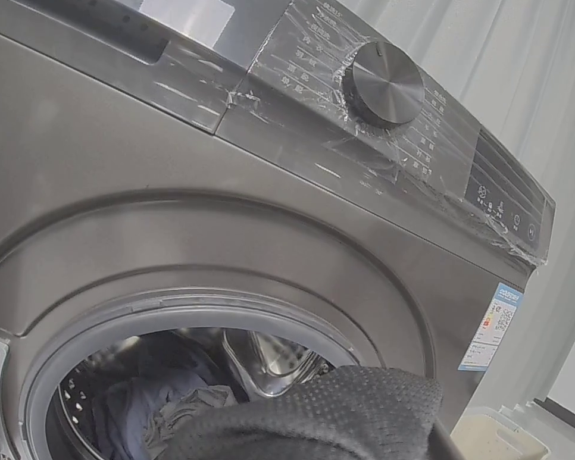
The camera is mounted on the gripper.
Is the point at 504,54 or the point at 418,267 the nearer one? The point at 418,267
Distance, the point at 504,54 to the point at 290,49 in inches? About 44.2 inches
Please tell me the depth of the point at 290,49 as seen from the camera. I need it in inches. About 6.9 inches
Give me the range from the camera to the point at 570,93. I need it in inches. About 38.1 inches
At what distance from the camera does the point at 243,322 appear in inches? About 8.4 inches
Next, the distance between the point at 406,360 and the point at 418,267. I need it in inches. About 4.0 inches
Please tell me the depth of the point at 406,360 as seen from the camera. I need it in inches. About 10.6 inches
